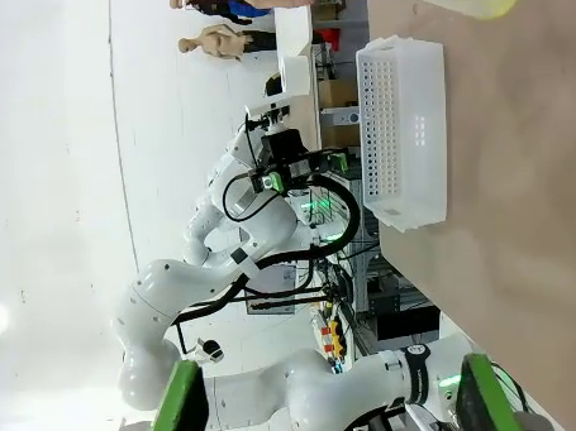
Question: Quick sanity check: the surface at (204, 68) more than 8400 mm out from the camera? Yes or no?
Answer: No.

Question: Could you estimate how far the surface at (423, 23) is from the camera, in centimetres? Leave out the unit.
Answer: 66.6

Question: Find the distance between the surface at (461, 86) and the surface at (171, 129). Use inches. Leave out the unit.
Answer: 151.9

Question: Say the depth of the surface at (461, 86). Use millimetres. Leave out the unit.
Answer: 576

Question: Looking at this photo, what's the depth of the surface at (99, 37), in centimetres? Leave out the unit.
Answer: 388.0

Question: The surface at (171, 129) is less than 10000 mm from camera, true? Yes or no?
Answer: Yes.

